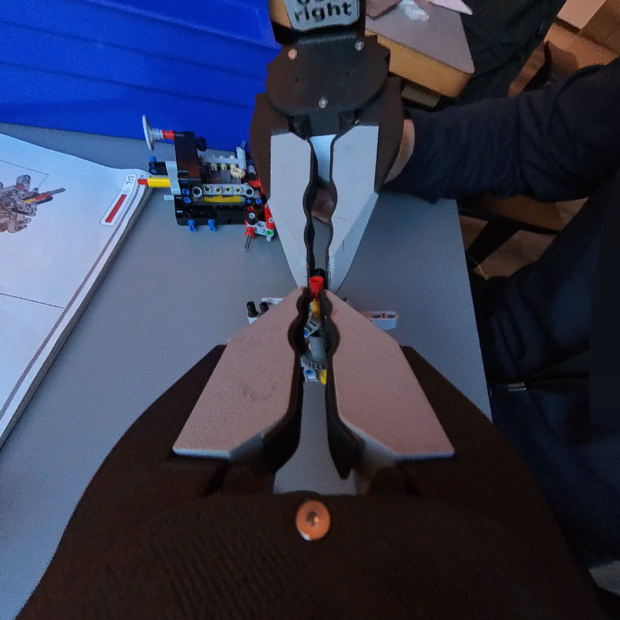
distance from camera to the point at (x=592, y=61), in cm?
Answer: about 336.4 centimeters
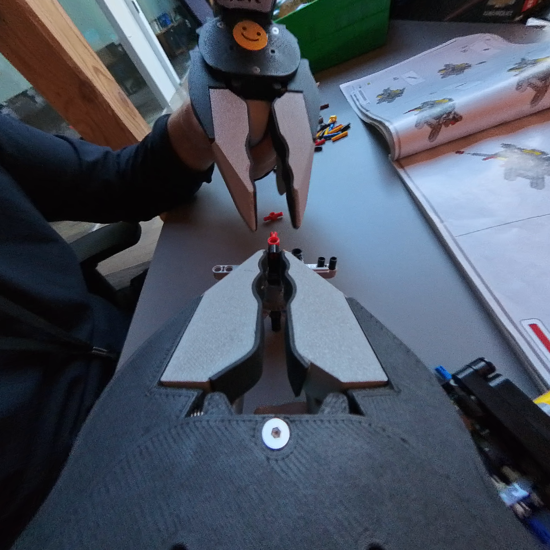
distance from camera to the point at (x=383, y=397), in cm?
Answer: about 6.1 centimeters
